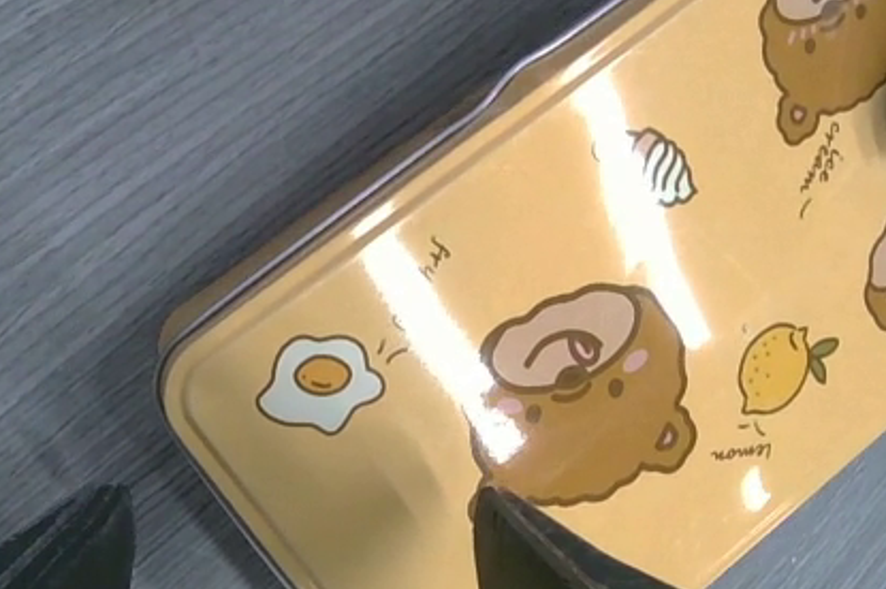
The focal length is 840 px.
Along the gripper's pointing direction, the yellow bear-printed tin lid @ x=639, y=301 lies ahead of the fingertips by 4.3 centimetres.
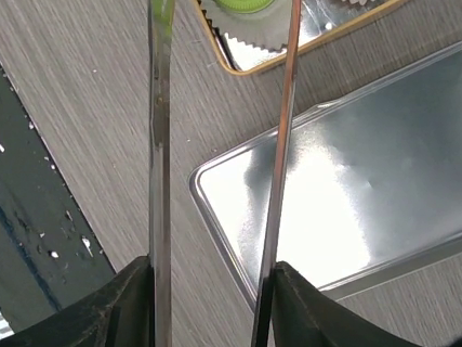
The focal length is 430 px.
Along the gripper's pointing direction, the tray @ x=410, y=170 lies ahead of the fingertips by 11.0 centimetres.
